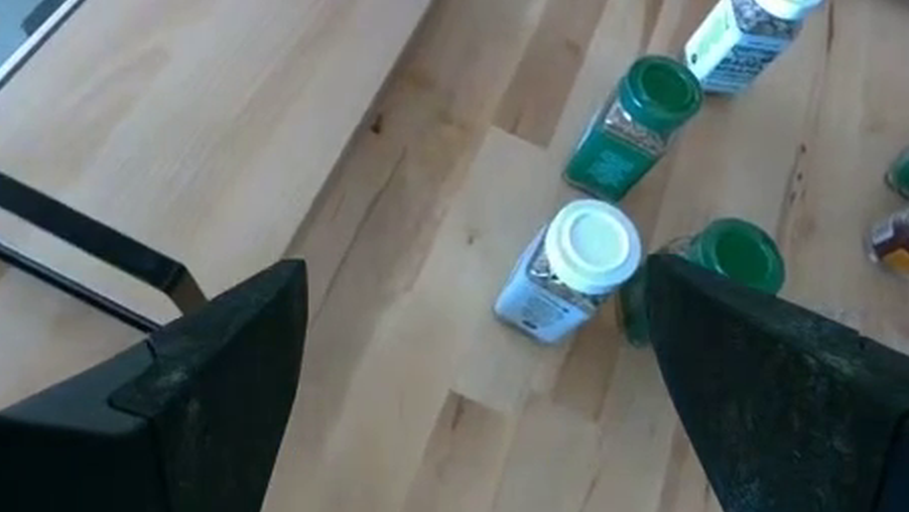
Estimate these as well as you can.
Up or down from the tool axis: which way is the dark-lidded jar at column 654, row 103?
Down.

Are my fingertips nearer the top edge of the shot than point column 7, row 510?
Yes.

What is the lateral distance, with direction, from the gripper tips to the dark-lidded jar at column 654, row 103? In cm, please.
12.5 cm right.

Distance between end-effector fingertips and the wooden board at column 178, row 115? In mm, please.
Around 319 mm.

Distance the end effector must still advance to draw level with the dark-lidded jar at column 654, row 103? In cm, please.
Around 25.6 cm.

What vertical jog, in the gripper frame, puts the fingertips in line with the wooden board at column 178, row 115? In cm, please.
4.6 cm down.

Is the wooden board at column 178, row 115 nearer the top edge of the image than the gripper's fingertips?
Yes.

